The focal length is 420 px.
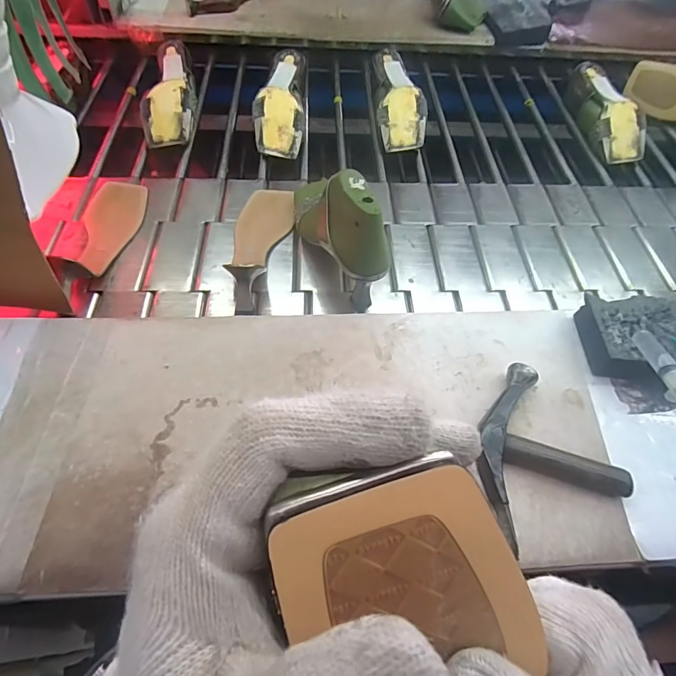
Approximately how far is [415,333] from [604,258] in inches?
14.03

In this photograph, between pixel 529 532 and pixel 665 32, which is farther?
pixel 665 32

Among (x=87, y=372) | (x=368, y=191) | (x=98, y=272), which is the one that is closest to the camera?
(x=87, y=372)

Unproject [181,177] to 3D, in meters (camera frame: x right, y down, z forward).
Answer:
(-0.239, -0.244, 0.645)

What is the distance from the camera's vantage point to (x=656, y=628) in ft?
2.372

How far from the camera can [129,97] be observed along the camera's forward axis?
77.1 cm

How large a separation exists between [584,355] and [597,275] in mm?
200

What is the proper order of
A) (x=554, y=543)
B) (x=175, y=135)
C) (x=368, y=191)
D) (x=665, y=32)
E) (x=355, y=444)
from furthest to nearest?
(x=665, y=32) > (x=175, y=135) > (x=368, y=191) > (x=554, y=543) > (x=355, y=444)

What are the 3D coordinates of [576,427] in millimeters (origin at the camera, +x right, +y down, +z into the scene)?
(227, 85, 402)

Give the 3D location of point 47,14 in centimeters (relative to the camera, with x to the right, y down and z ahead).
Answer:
(-41.9, -46.7, 61.0)

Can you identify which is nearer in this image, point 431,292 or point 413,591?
point 413,591

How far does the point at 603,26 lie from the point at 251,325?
1258mm

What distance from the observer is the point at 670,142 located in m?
0.809

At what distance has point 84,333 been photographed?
42.2 centimetres

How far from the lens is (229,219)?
1.987ft

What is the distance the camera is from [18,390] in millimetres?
388

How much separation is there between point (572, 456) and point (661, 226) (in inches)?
19.35

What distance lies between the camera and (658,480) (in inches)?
14.77

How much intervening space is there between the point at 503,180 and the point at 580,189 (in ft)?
0.413

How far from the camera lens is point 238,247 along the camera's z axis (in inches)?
22.16

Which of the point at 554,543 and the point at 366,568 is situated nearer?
the point at 366,568

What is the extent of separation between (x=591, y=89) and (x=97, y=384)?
3.097 feet

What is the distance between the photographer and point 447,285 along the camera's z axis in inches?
22.18
